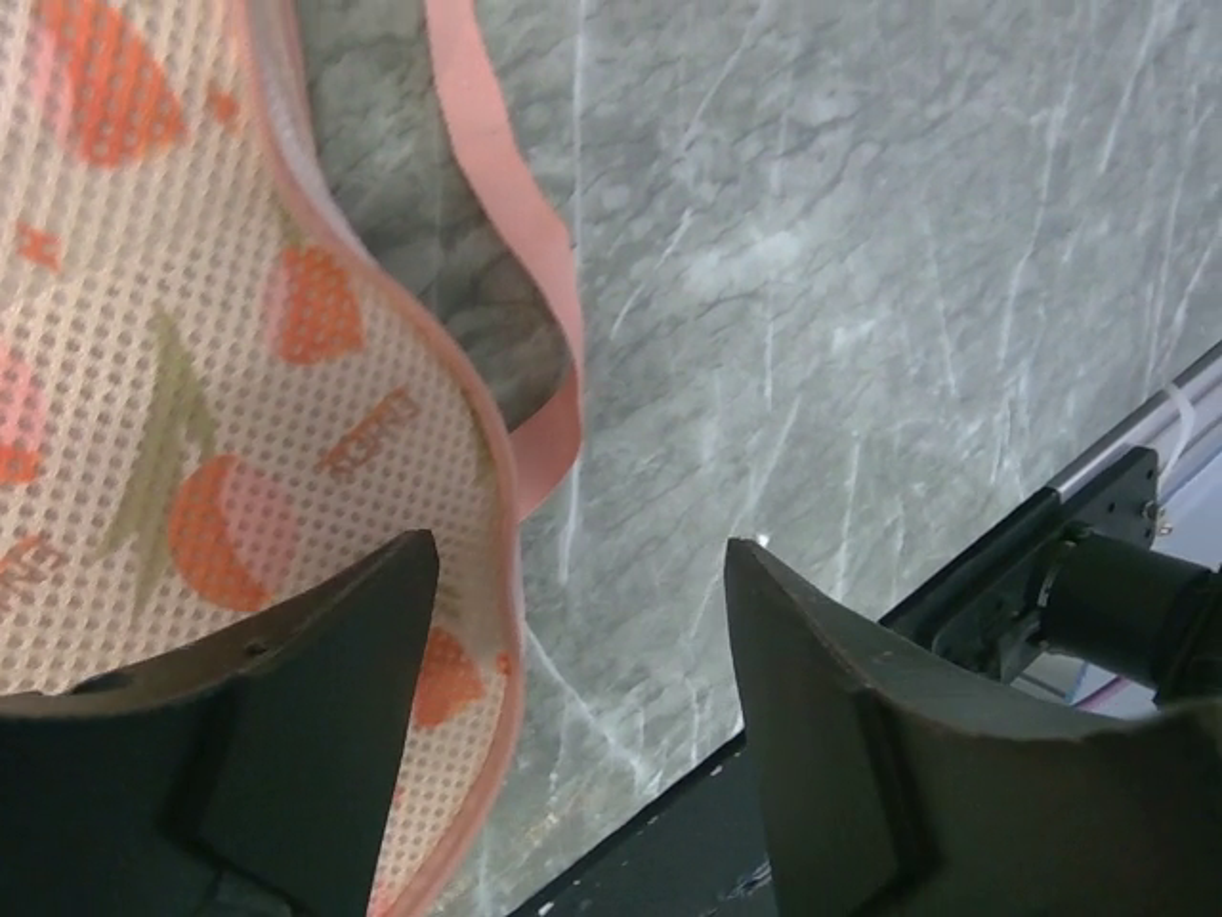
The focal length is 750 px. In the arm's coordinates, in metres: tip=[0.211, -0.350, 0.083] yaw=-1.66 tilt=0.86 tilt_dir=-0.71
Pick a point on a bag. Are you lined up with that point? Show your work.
Bag: pixel (235, 409)
Where the gripper would land if lowered straight down: (534, 528)
Offset right in the picture ~ -0.057 m
Offset up in the picture ~ 0.030 m
Picture right, in the arm's axes = (cos(yaw), sin(yaw)) = (cos(-1.66), sin(-1.66)) = (-0.089, -0.996)
Picture up, in the arm's axes = (-sin(yaw), cos(yaw)) = (0.996, -0.089)
Move = offset right * picture right + offset up * picture up = -0.057 * (-0.089, -0.996) + 0.030 * (0.996, -0.089) = (0.035, 0.054) m
Target = tip + move = (0.211, -0.350) + (0.035, 0.054) = (0.246, -0.296) m
Length of the move = sqrt(0.035**2 + 0.054**2) = 0.064 m
Lined up (within 0.02 m)? 0.064 >= 0.02, so no
